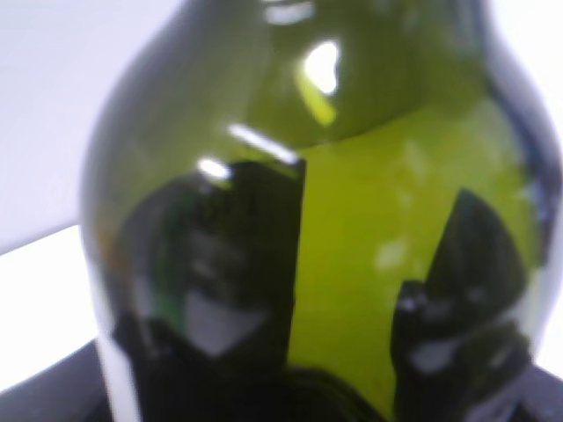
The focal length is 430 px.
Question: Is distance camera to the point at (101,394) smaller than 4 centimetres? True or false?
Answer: false

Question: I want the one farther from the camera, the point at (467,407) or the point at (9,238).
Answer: From the camera's viewpoint, the farther of the point at (467,407) and the point at (9,238) is the point at (9,238).

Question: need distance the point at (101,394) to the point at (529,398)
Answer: The distance separating the point at (101,394) and the point at (529,398) is roughly 6.7 centimetres.

